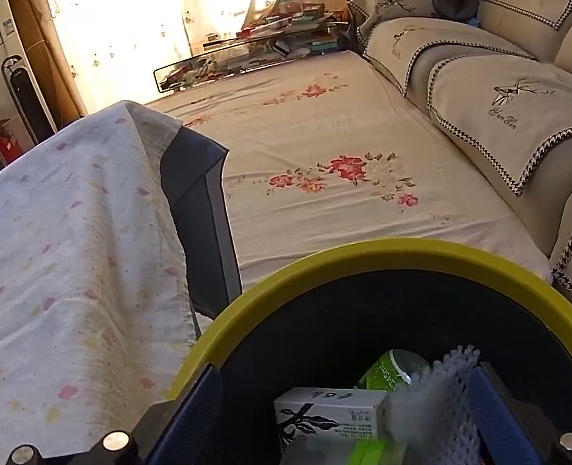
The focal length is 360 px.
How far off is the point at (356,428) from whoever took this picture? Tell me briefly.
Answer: Close to 18.8 cm.
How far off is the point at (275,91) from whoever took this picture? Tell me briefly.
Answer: Close to 175.5 cm.
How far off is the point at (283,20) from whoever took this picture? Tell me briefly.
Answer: Close to 212.8 cm.
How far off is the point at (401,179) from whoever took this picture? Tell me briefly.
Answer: Close to 101.4 cm.
